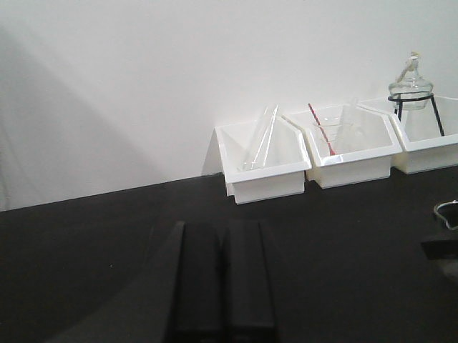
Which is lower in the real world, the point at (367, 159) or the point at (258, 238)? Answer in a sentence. It's the point at (367, 159).
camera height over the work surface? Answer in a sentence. It's 27.3 cm up.
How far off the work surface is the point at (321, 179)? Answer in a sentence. It's 2.0 cm up.
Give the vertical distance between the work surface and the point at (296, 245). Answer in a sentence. Its height is 0.0 cm.
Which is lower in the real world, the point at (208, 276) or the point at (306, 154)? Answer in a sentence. The point at (306, 154) is lower.
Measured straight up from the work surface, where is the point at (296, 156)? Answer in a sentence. It's 6.8 cm up.
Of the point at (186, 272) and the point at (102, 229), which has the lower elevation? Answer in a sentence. The point at (102, 229) is lower.
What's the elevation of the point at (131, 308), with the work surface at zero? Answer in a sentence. Its height is 22.7 cm.
